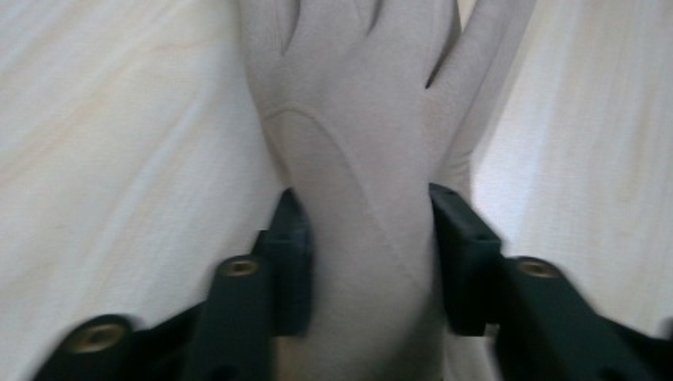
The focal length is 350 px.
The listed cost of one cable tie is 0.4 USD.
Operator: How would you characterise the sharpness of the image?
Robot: Somewhat soft and blurry
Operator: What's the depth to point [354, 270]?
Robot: About 82 mm.
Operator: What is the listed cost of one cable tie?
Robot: 0.4 USD
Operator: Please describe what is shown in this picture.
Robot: A greyish-beige glove lies on a pale wood-grain surface between the two black jaws of a gripper.
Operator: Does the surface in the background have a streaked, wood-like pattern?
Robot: Yes, it does.
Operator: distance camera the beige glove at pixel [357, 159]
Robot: I'd estimate 88 mm.
